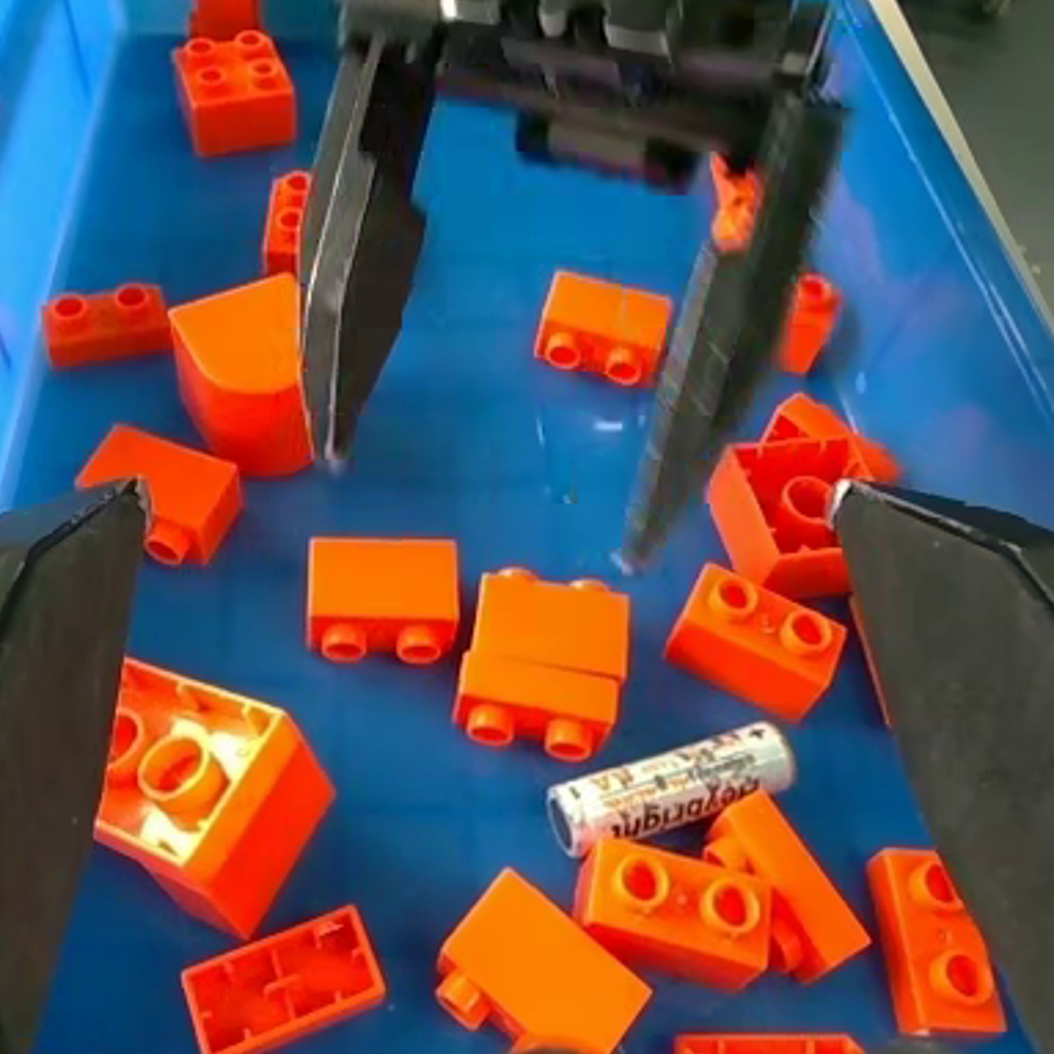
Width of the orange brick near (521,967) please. About 2.0 centimeters, judging by the image.
